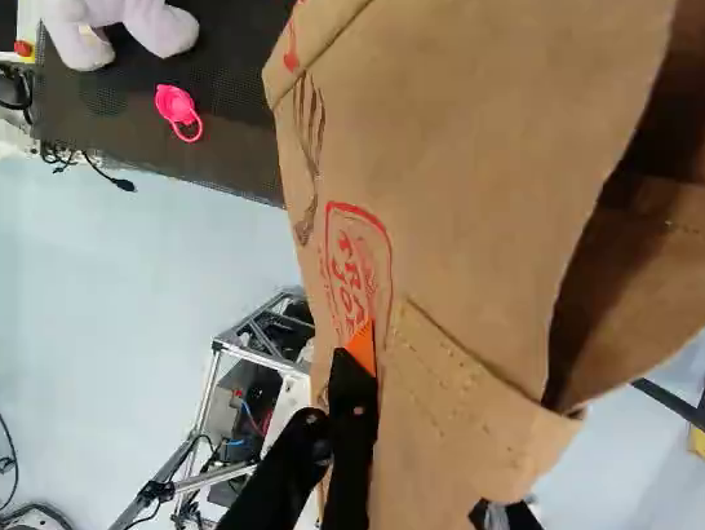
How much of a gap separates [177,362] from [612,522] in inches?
85.82

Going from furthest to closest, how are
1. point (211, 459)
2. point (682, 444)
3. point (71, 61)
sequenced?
point (682, 444)
point (211, 459)
point (71, 61)

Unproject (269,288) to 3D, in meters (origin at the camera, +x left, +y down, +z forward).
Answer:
(0.335, 0.101, 1.274)

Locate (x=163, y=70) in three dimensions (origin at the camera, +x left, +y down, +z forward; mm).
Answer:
(307, -315, 542)

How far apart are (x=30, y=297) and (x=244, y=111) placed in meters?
1.531

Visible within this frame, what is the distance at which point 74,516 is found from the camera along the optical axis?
5.114 ft

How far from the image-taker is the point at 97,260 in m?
1.331

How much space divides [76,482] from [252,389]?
5.017 ft

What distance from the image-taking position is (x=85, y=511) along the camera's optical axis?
1546 mm

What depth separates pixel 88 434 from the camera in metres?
1.471

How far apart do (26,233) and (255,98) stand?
1.440 metres

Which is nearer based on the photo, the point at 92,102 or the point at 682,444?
the point at 92,102

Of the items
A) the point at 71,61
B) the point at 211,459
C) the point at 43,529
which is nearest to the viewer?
the point at 71,61

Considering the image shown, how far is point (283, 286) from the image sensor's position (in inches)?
49.84

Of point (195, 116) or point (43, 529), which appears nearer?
point (195, 116)

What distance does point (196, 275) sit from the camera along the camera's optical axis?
1.297 m

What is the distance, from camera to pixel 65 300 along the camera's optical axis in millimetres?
1375

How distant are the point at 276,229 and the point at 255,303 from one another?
1.045ft

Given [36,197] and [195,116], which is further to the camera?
[36,197]

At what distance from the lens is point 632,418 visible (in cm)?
119.3

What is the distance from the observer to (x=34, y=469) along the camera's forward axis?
5.040ft

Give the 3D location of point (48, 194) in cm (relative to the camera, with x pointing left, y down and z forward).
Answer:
(120.4, -27.6, 130.7)

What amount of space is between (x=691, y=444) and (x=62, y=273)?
9.306 ft
